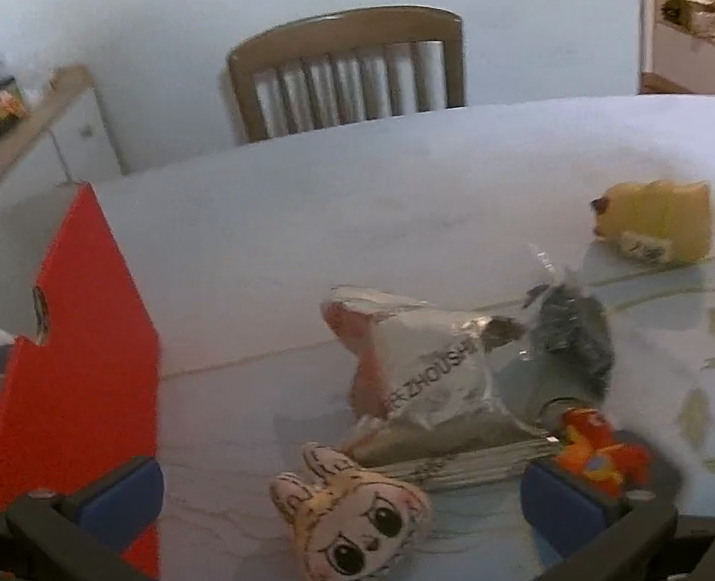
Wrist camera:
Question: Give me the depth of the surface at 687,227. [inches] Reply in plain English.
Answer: In camera coordinates, the surface at 687,227 has a depth of 10.3 inches.

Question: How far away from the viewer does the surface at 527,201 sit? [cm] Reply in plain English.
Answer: Relative to the camera, the surface at 527,201 sits at a depth of 35.9 centimetres.

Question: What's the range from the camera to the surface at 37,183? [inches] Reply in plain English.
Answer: The camera is separated from the surface at 37,183 by 26.4 inches.

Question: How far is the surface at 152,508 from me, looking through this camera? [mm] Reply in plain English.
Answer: In this image, the depth of the surface at 152,508 is roughly 116 millimetres.

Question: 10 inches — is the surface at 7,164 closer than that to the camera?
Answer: no

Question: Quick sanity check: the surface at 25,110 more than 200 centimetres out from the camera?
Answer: no

